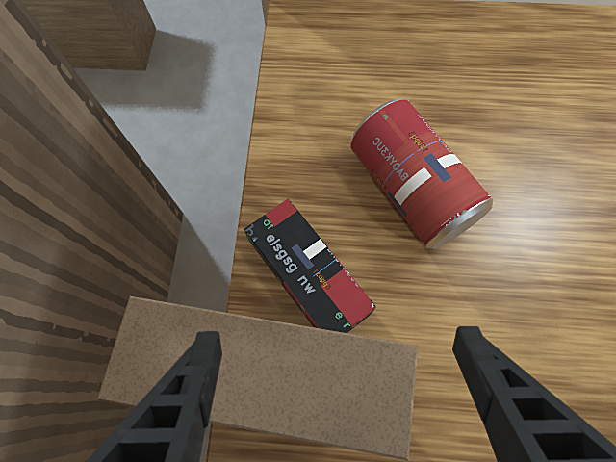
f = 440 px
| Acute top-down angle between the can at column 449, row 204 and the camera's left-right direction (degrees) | 58 |
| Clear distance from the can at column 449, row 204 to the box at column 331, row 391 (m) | 0.114 |
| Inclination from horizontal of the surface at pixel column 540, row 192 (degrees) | 0 |
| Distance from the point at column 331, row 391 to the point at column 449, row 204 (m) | 0.228 |
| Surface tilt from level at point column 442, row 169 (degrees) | 4 |
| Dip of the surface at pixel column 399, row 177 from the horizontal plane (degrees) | 50 |
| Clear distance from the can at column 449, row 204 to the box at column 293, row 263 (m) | 0.067 |
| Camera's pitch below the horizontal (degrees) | 70 |
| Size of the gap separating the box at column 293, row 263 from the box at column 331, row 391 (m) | 0.015 |
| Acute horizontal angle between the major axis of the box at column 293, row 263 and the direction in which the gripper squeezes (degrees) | 54 |
